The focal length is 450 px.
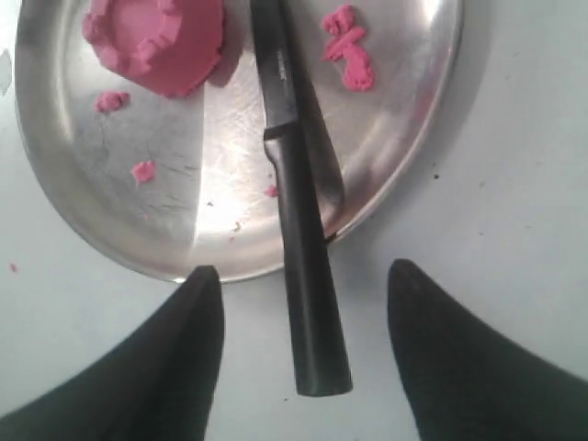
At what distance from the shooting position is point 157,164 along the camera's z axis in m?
0.261

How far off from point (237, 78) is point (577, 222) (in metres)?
0.175

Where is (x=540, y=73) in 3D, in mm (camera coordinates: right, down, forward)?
(109, -56, 201)

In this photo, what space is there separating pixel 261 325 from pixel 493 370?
16.9 centimetres

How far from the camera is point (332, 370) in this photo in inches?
6.72

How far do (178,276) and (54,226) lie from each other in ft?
0.387

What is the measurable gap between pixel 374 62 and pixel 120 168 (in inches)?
6.17

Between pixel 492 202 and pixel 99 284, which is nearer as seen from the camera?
pixel 492 202

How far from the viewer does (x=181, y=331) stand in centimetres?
8.7

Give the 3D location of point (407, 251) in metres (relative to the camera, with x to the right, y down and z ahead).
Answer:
(0.053, 0.024, 0.211)

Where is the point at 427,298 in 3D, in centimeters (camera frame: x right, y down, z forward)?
(2.9, 2.1, 9.7)

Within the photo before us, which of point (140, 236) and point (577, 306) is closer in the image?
point (577, 306)

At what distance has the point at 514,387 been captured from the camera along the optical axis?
0.225 feet

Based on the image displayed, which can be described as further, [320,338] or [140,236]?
[140,236]

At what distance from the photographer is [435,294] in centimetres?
9.8

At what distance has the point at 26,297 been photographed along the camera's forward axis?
0.986 feet

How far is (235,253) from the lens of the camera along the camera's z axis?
230 mm

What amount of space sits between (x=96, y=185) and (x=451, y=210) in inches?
7.85

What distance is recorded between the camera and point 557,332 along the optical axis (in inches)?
7.28

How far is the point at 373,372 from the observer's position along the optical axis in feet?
0.683

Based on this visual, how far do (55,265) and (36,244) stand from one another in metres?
0.022
